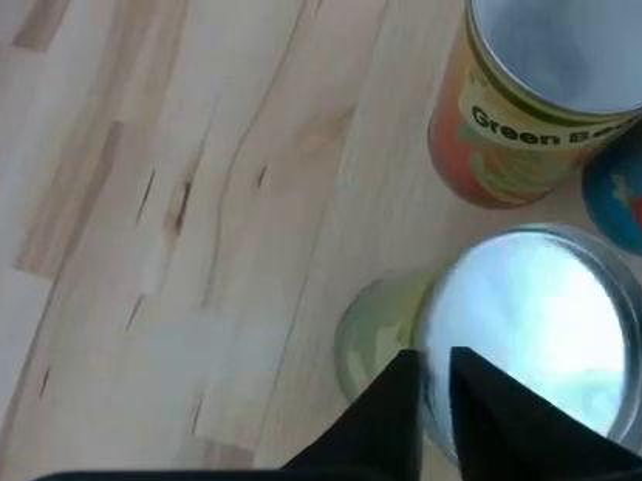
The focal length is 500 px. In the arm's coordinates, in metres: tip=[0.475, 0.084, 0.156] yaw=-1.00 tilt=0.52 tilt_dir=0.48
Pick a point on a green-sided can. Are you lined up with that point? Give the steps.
Green-sided can: at (539, 333)
Where the gripper would land: (394, 370)
Gap right in the image ≈ 0.026 m
Gap up in the image ≈ 0.008 m
Image right, in the arm's axes = (cos(yaw), sin(yaw)) = (cos(-1.00), sin(-1.00)) = (0.540, -0.841)
Image up, in the arm's axes = (-sin(yaw), cos(yaw)) = (0.841, 0.540)
Move = gap right × image right + gap up × image up = 0.026 × (0.540, -0.841) + 0.008 × (0.841, 0.540) = (0.021, -0.018) m
New position = tip + move = (0.475, 0.084) + (0.021, -0.018) = (0.496, 0.066) m
Length of the move = √(0.021² + (-0.018)²) = 0.028 m
Lined up (within 0.02 m)? 0.028 ≥ 0.02, so no
